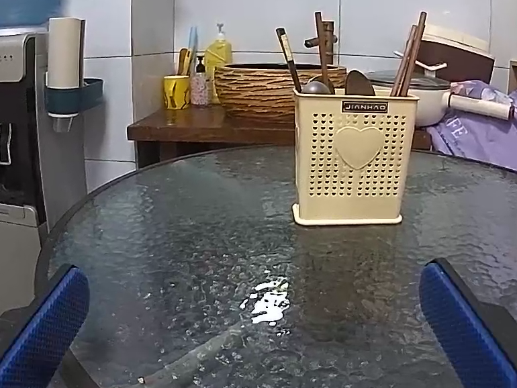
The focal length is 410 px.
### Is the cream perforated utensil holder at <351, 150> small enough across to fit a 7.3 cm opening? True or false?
false

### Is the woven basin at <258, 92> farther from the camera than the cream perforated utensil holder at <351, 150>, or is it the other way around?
the woven basin

